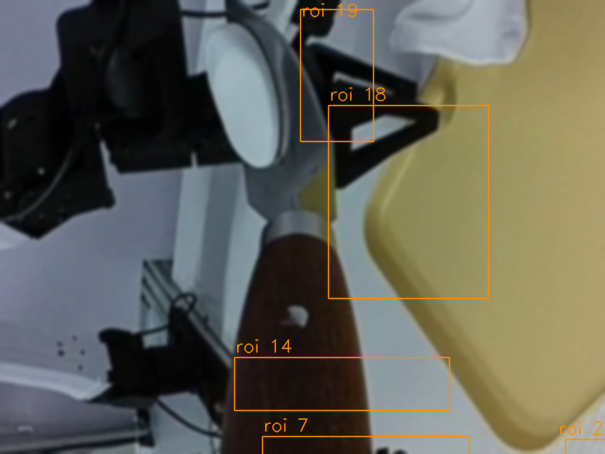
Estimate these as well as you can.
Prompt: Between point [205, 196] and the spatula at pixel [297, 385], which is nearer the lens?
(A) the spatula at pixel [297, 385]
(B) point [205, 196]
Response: A

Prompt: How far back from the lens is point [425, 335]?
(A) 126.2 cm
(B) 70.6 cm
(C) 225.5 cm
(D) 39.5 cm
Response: D

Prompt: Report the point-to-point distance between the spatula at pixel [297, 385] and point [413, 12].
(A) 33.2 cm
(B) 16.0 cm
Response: A

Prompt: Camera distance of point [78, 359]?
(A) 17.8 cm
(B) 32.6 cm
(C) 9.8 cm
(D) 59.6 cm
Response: D

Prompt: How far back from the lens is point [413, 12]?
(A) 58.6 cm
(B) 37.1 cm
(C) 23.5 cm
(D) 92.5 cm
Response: B

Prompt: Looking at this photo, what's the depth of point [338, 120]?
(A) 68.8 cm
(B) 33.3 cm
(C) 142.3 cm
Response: B

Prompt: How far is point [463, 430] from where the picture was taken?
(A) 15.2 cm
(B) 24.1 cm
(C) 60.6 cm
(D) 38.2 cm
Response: D

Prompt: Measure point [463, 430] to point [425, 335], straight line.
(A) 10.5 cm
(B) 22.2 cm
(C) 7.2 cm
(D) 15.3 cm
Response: C

